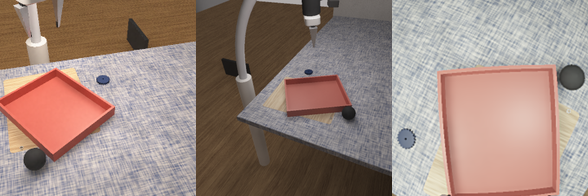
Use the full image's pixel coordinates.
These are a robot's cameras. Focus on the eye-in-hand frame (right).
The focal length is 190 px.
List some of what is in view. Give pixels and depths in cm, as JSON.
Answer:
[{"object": "tray", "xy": [500, 132], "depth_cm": 41.4}, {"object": "gear", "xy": [407, 141], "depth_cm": 41.3}, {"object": "ball", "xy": [571, 77], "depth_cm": 36.3}]

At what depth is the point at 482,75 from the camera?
42.2 cm

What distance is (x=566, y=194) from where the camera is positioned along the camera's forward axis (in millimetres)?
402

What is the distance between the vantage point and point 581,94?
41.6cm

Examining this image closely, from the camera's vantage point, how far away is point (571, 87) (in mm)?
376

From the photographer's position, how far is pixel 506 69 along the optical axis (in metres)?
0.393

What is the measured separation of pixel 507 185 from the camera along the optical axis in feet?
1.331

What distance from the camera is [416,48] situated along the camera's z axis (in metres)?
0.435
